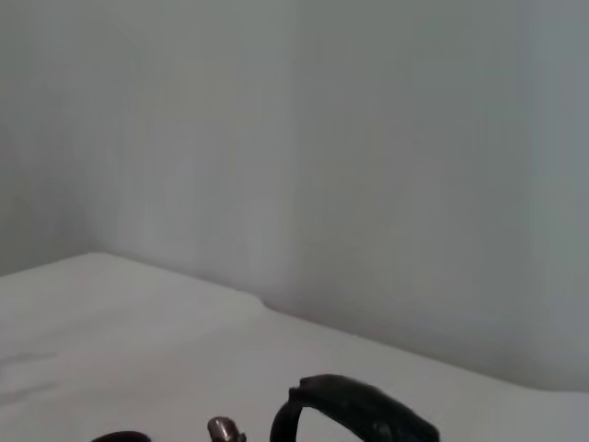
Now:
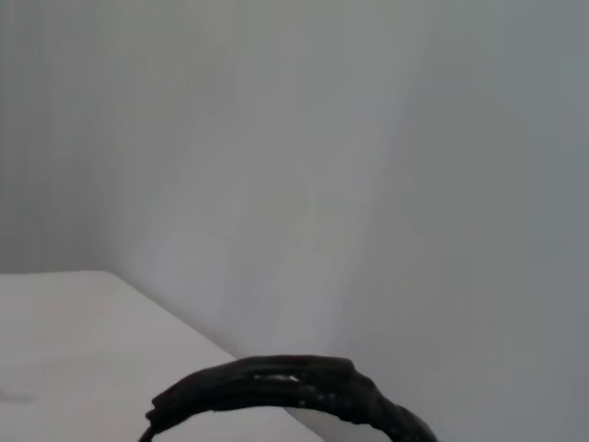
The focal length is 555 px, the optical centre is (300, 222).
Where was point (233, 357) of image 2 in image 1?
[220, 286]
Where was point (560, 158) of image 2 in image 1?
[415, 35]
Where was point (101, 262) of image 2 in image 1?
[90, 247]
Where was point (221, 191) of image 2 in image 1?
[170, 150]
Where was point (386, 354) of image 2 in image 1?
[335, 239]
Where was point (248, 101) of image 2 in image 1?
[169, 64]
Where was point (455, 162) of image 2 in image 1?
[342, 64]
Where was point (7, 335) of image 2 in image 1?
[23, 314]
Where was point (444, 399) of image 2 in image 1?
[385, 257]
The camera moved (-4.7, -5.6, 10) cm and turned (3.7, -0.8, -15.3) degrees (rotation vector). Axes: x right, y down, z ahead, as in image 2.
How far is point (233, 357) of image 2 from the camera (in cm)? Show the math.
Same point in image 1: (220, 286)
Lens distortion: small
With the camera's turn undone = (220, 286) rotated by (-3.7, 0.8, 15.3) degrees = (208, 299)
Disparity in y = 299 - 357 = -58 px
Pixels from centre = 299 - 222 = 77 px
Depth = (focal length * move down - pixels from centre * move ahead) / disparity = (555 * (-5.6) - 77 * 10) / (-58) = (-3108 - 770) / (-58) = -3878 / (-58) = 66.9 cm
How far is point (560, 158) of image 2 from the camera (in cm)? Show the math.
Same point in image 1: (415, 35)
Lens distortion: small
With the camera's turn undone = (415, 35) rotated by (-3.7, 0.8, 15.3) degrees = (461, 110)
Disparity in x = 461 - 560 = -99 px
Pixels from centre = 461 - 300 = 161 px
Depth = (focal length * move right - pixels from centre * move ahead) / disparity = (555 * (-4.7) - 161 * 10) / (-99) = (-2608.5 - 1610) / (-99) = -4218.5 / (-99) = 42.6 cm
